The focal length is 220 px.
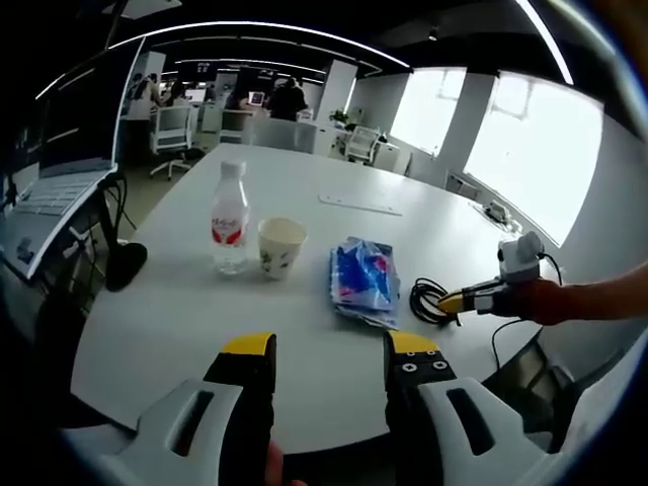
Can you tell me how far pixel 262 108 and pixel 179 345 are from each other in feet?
11.584

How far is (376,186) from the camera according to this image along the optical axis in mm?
889

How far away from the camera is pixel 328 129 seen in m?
3.091

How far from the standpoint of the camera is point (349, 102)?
5.427 metres

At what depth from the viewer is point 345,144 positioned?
3.203 m

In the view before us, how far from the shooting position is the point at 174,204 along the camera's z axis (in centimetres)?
41.1

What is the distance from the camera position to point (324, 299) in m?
0.324

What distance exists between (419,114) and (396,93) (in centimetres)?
109.6

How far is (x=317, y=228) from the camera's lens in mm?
487

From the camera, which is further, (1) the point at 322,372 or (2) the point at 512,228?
(2) the point at 512,228

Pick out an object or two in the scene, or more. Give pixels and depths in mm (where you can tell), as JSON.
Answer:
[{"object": "clear water bottle", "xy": [230, 217]}, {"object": "paper cup", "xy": [279, 247], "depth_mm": 286}, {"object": "laptop", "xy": [51, 192]}, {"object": "blue packet", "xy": [362, 278], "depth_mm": 318}, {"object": "thin white strip", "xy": [362, 200], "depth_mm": 705}, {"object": "coiled black cable", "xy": [426, 301]}]

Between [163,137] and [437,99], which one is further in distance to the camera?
[437,99]

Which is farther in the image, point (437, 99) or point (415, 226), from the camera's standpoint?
point (437, 99)

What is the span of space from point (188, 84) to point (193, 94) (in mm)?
285

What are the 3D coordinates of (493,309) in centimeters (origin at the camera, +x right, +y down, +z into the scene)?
(24.2, 10.0, 23.8)

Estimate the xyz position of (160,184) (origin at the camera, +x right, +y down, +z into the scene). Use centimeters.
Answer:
(-194.3, -64.9, 181.3)

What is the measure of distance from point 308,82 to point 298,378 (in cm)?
652.9

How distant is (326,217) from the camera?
0.541 m
